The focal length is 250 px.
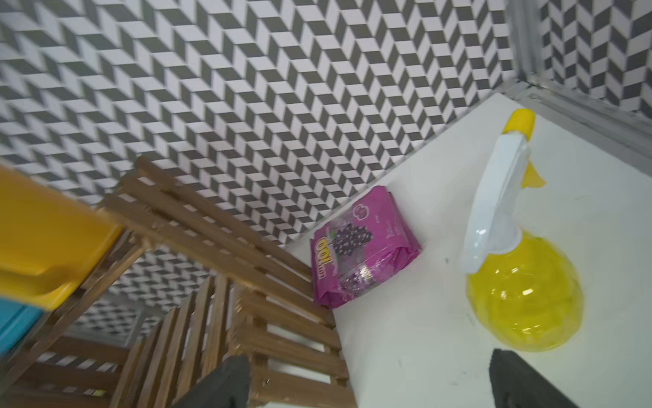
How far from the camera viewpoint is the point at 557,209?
0.266m

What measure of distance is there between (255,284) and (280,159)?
0.274 m

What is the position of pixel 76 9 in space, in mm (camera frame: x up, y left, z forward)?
(221, 304, 356)

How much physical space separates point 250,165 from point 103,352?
0.354m

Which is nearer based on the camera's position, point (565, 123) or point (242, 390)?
point (242, 390)

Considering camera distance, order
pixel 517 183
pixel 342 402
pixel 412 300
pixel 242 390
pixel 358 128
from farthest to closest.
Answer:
pixel 358 128, pixel 412 300, pixel 342 402, pixel 517 183, pixel 242 390

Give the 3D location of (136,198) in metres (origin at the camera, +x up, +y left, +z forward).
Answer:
(0.004, 0.164, 0.238)

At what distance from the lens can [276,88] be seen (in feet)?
1.404

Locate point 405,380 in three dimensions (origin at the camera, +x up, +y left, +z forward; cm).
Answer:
(-18.5, -9.0, 26.3)

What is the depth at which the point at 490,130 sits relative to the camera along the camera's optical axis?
0.401 metres

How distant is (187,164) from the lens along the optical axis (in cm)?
48.8

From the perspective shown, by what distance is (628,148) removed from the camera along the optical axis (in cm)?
27.2

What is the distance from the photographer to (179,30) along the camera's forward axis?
1.227ft

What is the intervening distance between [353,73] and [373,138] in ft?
0.388

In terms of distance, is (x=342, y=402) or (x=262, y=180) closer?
(x=342, y=402)

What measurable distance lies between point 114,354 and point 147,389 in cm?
15.7

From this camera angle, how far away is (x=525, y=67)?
1.394 ft

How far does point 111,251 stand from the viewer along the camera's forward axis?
0.247m

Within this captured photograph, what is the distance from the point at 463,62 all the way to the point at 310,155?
0.311 meters

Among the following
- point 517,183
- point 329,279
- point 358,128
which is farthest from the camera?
point 358,128

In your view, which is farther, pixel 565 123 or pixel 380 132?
pixel 380 132

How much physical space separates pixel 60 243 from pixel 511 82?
65.0 cm

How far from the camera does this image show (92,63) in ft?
1.280
